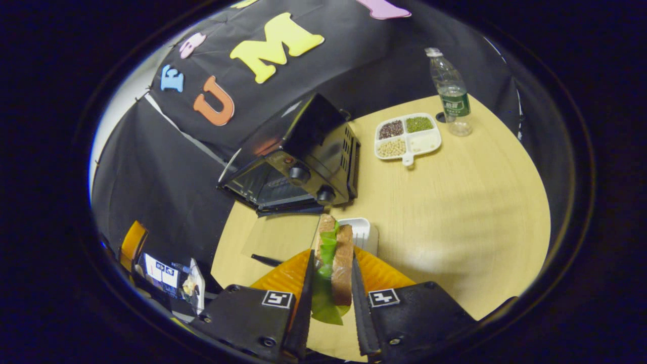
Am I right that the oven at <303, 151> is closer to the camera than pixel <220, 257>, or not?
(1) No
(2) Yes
2
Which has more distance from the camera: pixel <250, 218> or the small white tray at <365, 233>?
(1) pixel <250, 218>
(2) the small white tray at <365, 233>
1
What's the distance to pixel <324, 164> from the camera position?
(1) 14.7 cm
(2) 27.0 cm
2
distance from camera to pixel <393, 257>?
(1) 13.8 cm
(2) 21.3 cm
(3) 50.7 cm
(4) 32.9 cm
2
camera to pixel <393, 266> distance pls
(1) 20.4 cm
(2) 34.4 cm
1
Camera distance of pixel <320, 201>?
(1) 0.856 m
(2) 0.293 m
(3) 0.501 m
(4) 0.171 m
2
